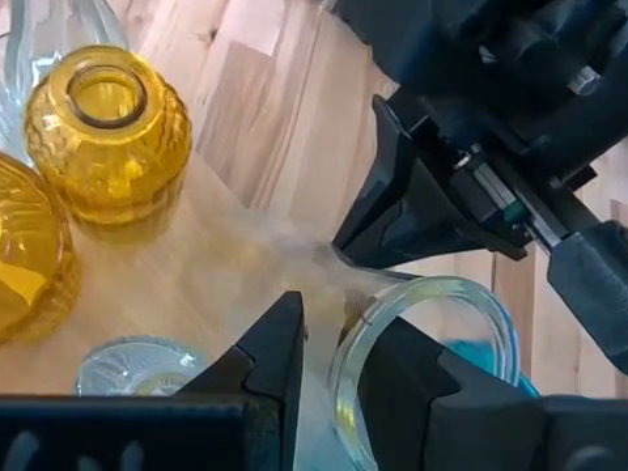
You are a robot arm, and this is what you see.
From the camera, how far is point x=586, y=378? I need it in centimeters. ~36.0 centimeters
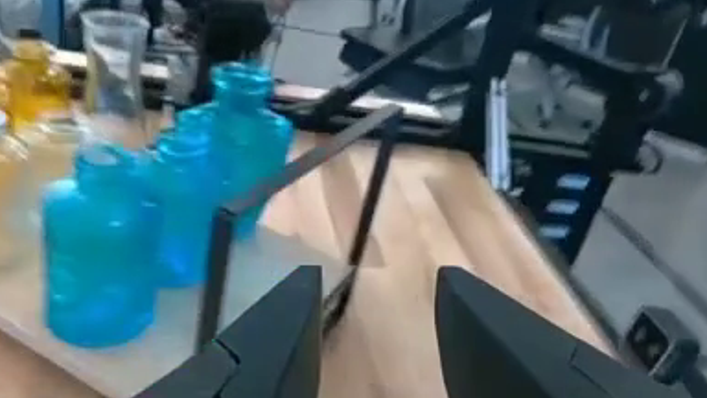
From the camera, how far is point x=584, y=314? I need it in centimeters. ~54.9 centimeters
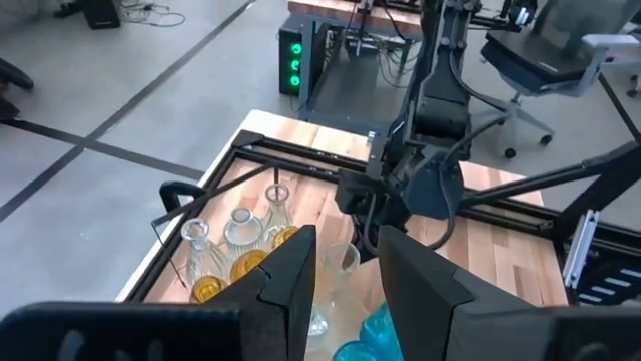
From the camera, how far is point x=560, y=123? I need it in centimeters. ~258.6 centimeters
